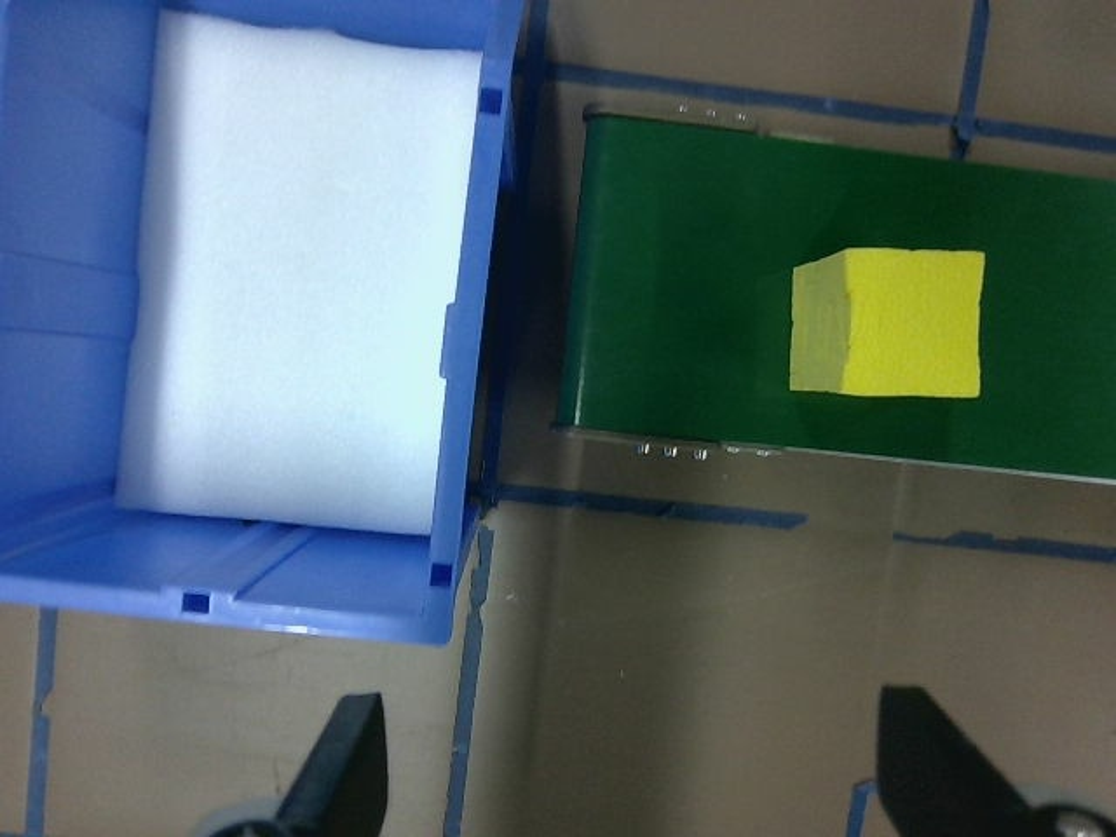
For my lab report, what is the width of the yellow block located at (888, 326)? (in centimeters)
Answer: 8
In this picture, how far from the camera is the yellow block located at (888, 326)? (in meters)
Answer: 0.32
